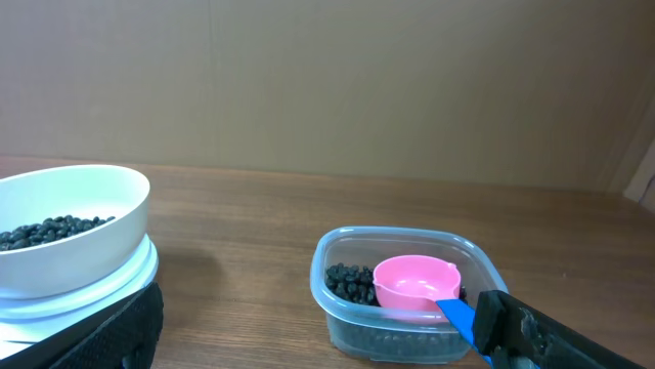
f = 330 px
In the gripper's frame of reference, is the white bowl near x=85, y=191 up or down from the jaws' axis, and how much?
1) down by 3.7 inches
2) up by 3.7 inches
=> 1) down by 3.7 inches
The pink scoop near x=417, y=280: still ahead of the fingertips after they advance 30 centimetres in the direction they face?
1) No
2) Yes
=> 1) No
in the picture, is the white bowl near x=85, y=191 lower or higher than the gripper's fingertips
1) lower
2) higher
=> 2) higher
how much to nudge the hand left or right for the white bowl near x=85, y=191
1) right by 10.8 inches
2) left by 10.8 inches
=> 2) left by 10.8 inches
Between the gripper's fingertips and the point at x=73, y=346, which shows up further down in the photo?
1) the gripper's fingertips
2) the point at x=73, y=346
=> 2) the point at x=73, y=346
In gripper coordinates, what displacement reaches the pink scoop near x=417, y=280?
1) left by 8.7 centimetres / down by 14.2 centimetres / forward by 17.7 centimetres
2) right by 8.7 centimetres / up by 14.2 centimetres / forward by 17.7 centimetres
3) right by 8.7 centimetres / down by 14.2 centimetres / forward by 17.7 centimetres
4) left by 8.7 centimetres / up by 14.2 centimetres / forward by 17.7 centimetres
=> 3) right by 8.7 centimetres / down by 14.2 centimetres / forward by 17.7 centimetres
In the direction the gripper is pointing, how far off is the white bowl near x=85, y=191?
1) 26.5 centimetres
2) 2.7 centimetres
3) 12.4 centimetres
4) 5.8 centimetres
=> 1) 26.5 centimetres
